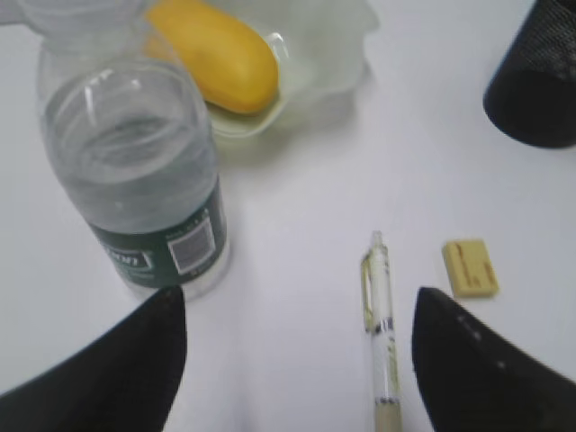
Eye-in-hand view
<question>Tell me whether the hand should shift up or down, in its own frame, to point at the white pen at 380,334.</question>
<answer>down</answer>
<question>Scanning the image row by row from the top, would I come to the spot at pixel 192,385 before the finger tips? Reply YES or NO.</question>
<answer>NO</answer>
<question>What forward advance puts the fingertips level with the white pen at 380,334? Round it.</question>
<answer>8 cm</answer>
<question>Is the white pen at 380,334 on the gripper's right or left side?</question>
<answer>right</answer>
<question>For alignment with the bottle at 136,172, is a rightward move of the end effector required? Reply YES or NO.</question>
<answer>NO</answer>
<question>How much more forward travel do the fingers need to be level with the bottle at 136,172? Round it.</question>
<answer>4 cm</answer>
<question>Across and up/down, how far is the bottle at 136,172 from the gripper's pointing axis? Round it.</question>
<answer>5 cm left, then 3 cm up</answer>
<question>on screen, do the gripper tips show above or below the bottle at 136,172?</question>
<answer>below</answer>
